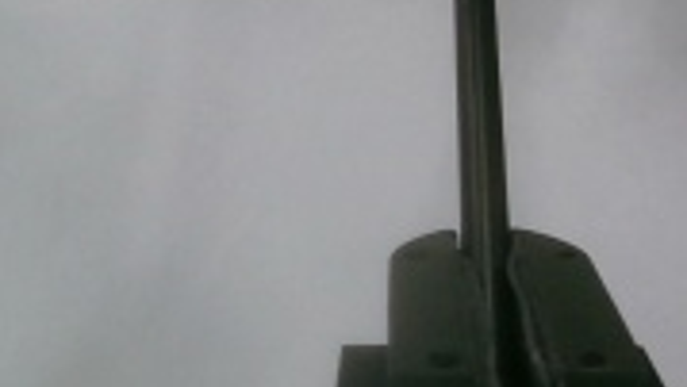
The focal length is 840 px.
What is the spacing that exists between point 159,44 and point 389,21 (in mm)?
67

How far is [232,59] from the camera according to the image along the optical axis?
0.755ft

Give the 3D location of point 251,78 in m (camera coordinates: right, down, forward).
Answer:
(-0.024, -0.030, 0.226)

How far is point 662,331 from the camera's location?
7.58 inches

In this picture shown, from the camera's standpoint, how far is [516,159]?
0.222m

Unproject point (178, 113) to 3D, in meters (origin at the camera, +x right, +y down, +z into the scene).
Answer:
(-0.041, -0.020, 0.214)

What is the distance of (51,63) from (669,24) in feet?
0.625

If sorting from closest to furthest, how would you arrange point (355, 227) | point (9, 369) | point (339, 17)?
point (9, 369)
point (355, 227)
point (339, 17)

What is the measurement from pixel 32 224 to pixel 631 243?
14.4 centimetres

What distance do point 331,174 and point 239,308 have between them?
45 mm

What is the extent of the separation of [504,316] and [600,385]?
21 mm

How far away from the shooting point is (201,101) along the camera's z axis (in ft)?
0.716

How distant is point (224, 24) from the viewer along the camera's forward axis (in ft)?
0.783

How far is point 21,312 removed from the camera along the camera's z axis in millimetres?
173

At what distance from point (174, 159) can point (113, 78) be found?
3.1cm

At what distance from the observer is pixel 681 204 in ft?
0.723

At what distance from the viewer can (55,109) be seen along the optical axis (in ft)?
0.687

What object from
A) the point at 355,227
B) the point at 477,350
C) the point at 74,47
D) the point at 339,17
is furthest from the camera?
the point at 339,17

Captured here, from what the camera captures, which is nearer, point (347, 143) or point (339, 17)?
point (347, 143)

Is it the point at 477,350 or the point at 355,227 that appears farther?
the point at 355,227

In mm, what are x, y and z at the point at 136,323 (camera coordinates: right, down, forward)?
(-43, 27, 175)

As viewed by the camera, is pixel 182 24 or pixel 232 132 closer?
pixel 232 132

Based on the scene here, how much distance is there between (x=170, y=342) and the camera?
173 mm
